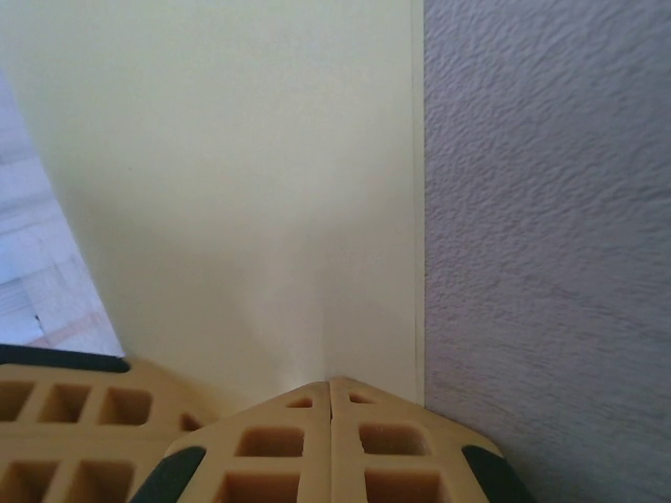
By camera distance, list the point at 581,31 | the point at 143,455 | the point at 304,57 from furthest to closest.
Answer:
1. the point at 143,455
2. the point at 304,57
3. the point at 581,31

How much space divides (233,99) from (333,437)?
6.1cm

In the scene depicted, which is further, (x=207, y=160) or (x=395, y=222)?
(x=207, y=160)

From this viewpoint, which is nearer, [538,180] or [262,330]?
[538,180]

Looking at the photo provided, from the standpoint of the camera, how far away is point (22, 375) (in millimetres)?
89

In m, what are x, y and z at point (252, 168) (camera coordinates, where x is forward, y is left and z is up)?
(0.079, 0.016, 0.016)

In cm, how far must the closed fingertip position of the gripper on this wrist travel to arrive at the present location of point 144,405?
4.5

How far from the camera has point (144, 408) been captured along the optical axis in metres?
0.097

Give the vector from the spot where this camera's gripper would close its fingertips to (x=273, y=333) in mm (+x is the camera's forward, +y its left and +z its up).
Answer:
(4, 15, 14)

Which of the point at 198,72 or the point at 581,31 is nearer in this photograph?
the point at 581,31

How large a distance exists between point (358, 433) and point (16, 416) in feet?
0.245

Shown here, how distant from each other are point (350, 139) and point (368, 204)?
0.010 meters

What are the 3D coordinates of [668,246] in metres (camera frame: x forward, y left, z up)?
(0.039, -0.032, 0.000)

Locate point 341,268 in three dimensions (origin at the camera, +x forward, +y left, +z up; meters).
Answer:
(0.074, -0.001, -0.004)

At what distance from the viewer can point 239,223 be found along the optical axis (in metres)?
0.089

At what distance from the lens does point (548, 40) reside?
0.127 feet

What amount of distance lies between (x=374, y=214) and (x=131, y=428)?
0.069 meters

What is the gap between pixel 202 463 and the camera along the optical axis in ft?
0.196

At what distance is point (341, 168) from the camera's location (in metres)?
0.064

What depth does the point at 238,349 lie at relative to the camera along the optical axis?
0.111m

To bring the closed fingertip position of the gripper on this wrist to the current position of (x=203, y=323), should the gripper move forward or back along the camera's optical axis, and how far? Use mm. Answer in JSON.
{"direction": "forward", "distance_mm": 21}

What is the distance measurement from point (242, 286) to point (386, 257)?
0.148 ft

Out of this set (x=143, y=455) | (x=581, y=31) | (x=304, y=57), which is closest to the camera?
(x=581, y=31)

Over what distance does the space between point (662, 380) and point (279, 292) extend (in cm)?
6.6

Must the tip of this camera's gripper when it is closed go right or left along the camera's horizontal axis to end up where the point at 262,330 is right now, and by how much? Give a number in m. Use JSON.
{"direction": "left", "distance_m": 0.018}

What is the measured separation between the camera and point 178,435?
88mm

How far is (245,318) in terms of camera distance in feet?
0.336
